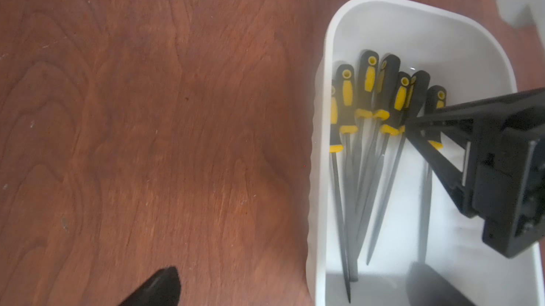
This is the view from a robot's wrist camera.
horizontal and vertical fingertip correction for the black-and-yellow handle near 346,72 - right by 5 cm; up by 3 cm
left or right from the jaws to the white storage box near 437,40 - right
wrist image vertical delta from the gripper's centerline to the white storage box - up by 6 cm
